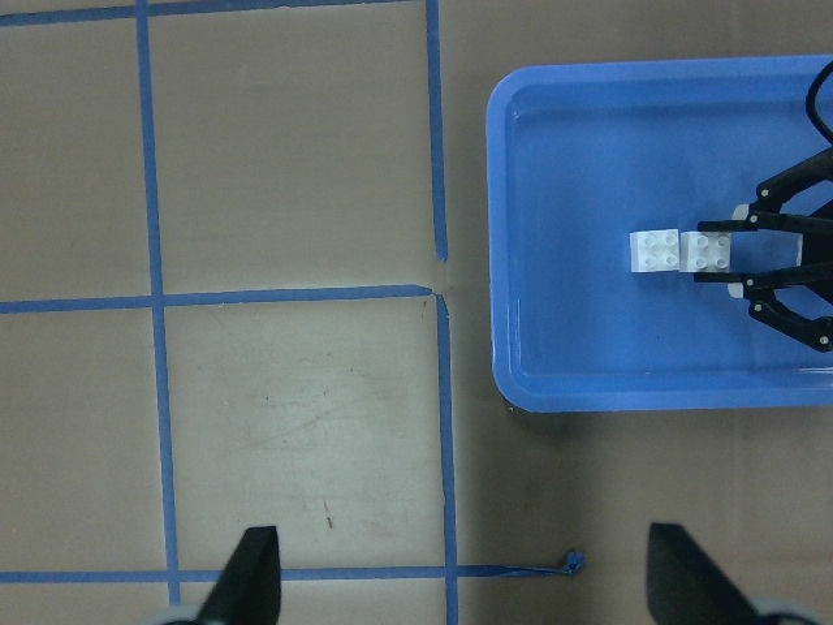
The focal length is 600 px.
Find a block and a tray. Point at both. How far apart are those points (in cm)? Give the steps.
Block: pixel (655, 248), depth ≈ 47.1 cm
Tray: pixel (608, 150), depth ≈ 48.8 cm
Difference in the image plane ≈ 8.7 cm
Depth difference = 48.8 − 47.1 = 1.7 cm
Straight-line distance = √(difference in the image plane² + depth difference²) = √(8.7² + 1.7²) = 8.9 cm
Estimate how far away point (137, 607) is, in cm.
52.6
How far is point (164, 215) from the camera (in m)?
0.509
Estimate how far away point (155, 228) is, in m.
0.510
